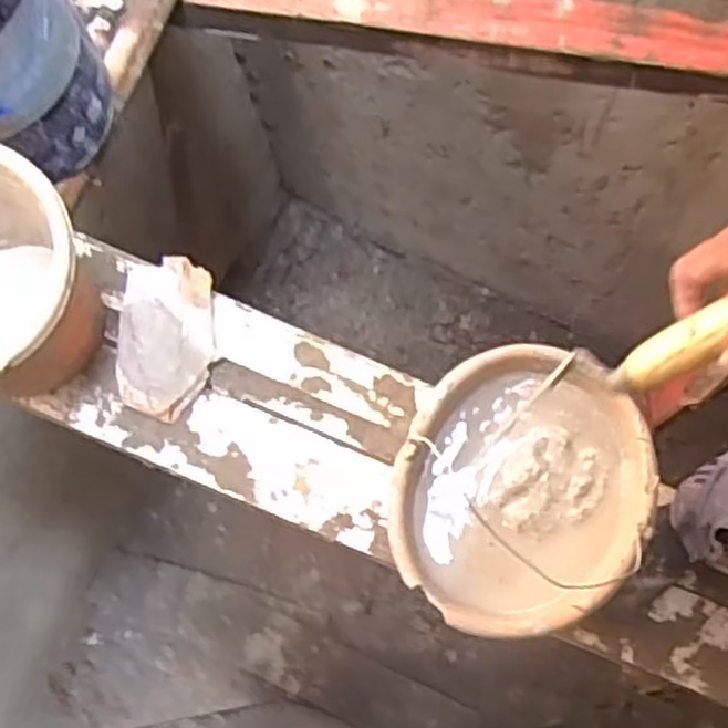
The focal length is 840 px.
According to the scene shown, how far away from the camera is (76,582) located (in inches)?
86.04

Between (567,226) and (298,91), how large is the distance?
2.292ft

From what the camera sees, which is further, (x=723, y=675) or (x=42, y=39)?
(x=42, y=39)

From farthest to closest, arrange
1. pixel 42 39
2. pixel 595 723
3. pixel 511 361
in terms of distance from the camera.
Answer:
pixel 595 723, pixel 42 39, pixel 511 361

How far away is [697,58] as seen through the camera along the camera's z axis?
1.13m

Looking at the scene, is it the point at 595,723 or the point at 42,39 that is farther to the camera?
the point at 595,723

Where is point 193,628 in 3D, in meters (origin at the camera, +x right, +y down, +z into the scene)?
(-0.452, 0.730, 2.265)

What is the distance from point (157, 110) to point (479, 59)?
106.4cm

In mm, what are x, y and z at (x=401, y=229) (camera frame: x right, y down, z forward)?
(124, -360, 2502)

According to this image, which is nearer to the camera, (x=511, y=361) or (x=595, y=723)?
(x=511, y=361)

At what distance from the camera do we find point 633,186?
1.81m

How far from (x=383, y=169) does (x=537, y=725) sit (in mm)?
1531

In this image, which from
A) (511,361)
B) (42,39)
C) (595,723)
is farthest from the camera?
(595,723)

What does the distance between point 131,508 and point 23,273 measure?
135.7 centimetres

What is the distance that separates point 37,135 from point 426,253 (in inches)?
61.09

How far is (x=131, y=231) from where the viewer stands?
7.438 feet

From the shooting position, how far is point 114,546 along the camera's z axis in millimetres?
2320

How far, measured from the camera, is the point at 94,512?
86.20 inches

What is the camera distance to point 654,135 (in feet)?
5.51

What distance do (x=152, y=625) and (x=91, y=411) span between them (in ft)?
4.81

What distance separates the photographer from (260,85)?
7.219 feet

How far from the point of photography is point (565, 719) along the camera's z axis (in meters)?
2.19

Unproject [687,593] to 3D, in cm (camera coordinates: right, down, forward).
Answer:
(37.0, 26.3, 89.0)
